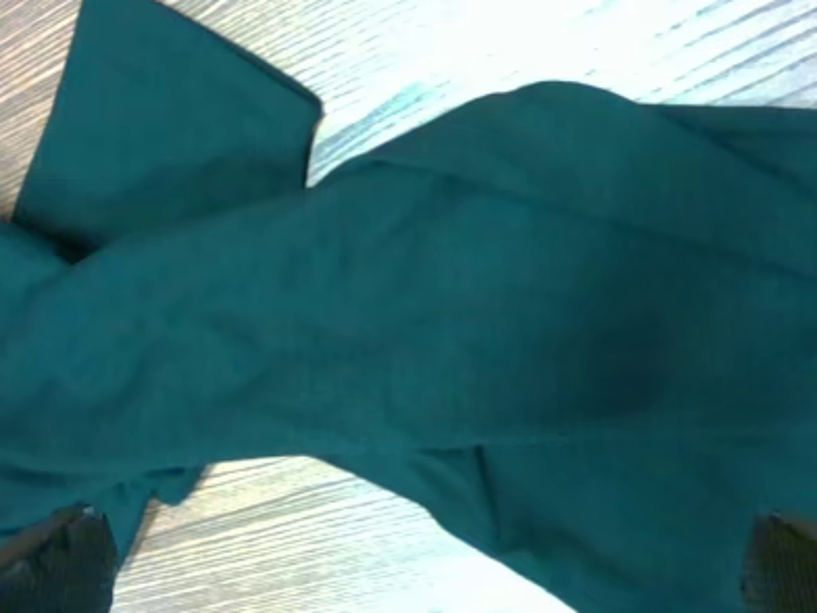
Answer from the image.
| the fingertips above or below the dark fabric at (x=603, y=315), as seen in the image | below |
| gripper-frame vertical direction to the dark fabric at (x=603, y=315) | down |
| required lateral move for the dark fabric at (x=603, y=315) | right |
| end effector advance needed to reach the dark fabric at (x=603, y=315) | 9.4 in |
